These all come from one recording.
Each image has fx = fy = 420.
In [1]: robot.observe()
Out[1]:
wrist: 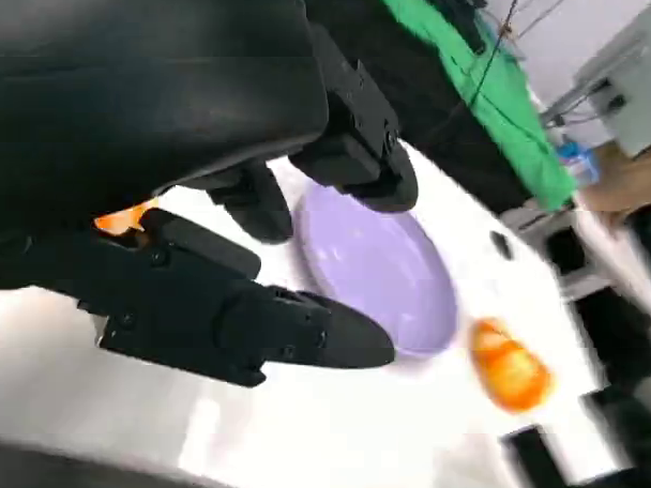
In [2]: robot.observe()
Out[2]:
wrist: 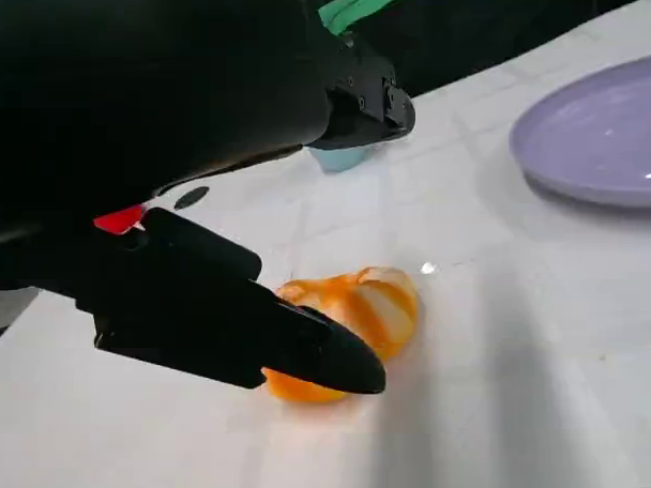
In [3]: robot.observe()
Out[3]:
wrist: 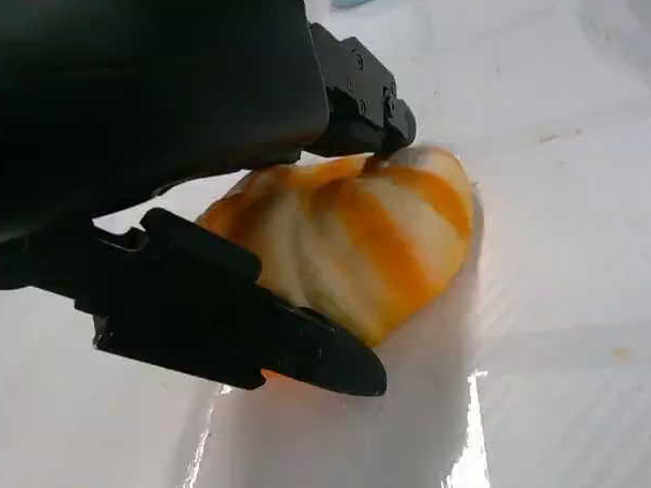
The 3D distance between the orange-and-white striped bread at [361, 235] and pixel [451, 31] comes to 192 mm.
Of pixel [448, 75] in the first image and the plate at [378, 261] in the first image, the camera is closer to the plate at [378, 261] in the first image.
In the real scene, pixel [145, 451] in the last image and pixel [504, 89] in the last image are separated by 221 mm, point to point.
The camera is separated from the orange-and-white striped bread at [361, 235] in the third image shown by 130 mm.
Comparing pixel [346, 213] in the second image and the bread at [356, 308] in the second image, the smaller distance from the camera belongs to the bread at [356, 308] in the second image.
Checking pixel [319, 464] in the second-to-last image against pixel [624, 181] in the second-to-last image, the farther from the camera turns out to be pixel [624, 181] in the second-to-last image.
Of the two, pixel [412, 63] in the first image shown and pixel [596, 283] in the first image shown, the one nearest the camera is pixel [412, 63] in the first image shown.
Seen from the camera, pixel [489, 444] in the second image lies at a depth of 189 mm.
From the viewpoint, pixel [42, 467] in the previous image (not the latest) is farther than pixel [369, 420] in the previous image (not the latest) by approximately 83 mm.
